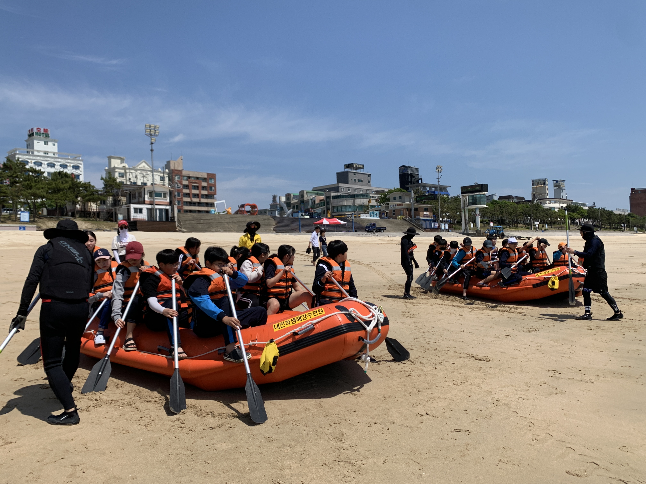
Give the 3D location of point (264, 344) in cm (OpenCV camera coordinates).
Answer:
(-62, 108, 442)

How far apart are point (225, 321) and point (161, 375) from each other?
1.64m

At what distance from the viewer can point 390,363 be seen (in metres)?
5.61

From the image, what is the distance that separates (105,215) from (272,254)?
189 feet

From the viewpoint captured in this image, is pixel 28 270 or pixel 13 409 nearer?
pixel 13 409

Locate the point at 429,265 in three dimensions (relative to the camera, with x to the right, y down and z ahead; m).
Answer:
(2.88, 0.64, 11.35)

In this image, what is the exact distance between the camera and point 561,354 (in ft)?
19.2

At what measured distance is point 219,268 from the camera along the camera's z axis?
15.6 ft

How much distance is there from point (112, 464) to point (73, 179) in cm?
5171

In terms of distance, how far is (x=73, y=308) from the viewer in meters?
3.70

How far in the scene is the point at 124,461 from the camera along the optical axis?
3268 millimetres

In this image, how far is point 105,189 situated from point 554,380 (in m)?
60.0

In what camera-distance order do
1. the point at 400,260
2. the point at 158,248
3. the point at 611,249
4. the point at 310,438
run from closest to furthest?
1. the point at 310,438
2. the point at 400,260
3. the point at 158,248
4. the point at 611,249

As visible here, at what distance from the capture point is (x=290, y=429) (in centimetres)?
381

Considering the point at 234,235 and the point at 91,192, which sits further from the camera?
the point at 91,192

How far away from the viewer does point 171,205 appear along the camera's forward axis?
62.7 metres

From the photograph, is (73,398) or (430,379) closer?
(73,398)

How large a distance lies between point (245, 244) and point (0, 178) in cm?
4206

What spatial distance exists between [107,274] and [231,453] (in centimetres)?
356

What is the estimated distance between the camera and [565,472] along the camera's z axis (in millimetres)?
3061

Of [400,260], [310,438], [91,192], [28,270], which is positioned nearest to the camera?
[310,438]

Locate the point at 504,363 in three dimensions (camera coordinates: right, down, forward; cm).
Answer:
(240, 161, 555)

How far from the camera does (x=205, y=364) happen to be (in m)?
4.49
